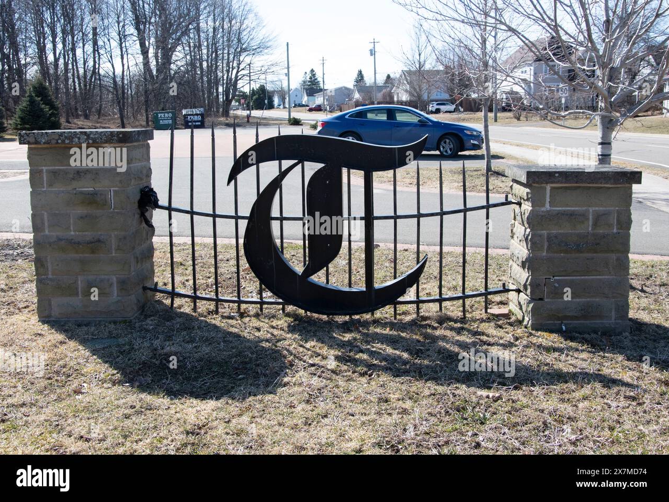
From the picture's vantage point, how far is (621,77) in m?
5.92

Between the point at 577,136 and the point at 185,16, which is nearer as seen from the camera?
the point at 577,136

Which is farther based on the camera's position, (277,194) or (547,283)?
(277,194)

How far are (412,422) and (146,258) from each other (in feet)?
9.45

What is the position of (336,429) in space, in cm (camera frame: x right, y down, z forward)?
(1, 95, 331)

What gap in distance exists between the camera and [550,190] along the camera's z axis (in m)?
4.59

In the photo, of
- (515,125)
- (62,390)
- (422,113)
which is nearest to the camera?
(62,390)

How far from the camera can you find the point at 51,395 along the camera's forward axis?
3711mm

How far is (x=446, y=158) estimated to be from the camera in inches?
677

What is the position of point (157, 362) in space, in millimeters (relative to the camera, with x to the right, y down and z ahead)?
(-1192, 752, 4182)

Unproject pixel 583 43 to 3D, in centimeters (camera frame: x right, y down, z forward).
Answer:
(232, -193, 580)

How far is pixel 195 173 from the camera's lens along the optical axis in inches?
579

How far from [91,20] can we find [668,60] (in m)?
47.7

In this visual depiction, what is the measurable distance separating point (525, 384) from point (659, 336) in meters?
1.54

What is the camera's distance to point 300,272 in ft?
16.6

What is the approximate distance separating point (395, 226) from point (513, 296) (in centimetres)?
117

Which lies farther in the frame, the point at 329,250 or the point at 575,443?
the point at 329,250

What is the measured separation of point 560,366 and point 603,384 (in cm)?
33

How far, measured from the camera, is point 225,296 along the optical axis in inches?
222

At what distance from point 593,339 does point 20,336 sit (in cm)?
427

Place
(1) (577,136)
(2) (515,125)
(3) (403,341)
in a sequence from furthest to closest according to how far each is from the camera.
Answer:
(2) (515,125) > (1) (577,136) > (3) (403,341)

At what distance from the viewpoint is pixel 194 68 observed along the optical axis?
52476mm

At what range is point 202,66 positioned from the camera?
2167 inches
